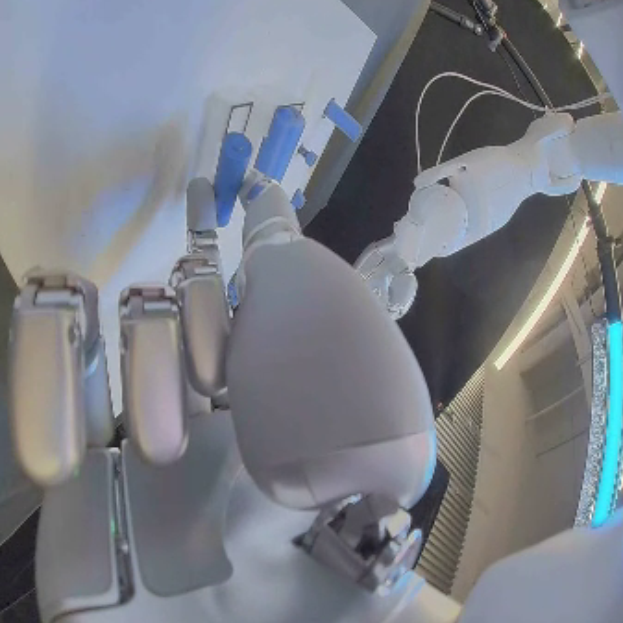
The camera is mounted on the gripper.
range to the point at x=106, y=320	13 centimeters
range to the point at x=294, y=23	11 centimeters
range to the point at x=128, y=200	9 centimeters
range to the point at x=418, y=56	51 centimeters
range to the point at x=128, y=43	4 centimeters
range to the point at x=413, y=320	115 centimeters
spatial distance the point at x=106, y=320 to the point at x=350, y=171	77 centimeters
